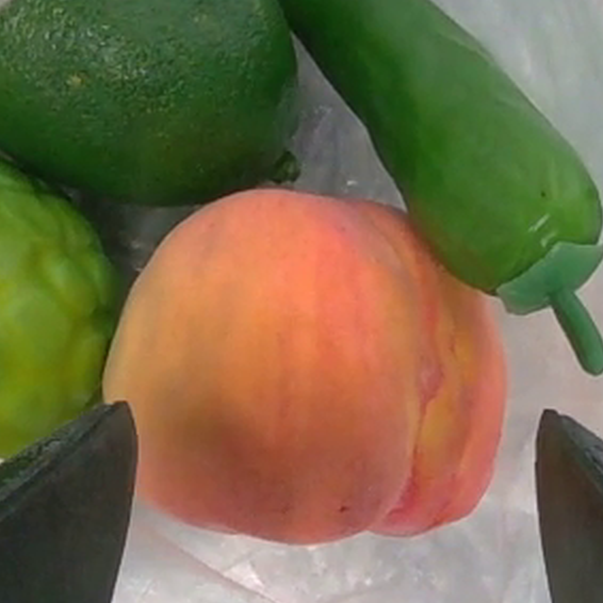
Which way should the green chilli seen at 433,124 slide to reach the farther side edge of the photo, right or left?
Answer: left
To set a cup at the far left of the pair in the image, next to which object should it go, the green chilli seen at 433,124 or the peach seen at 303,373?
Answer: the peach
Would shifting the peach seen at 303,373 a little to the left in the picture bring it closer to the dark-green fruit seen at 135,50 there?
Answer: yes
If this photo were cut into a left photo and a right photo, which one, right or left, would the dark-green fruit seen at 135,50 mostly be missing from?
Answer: right
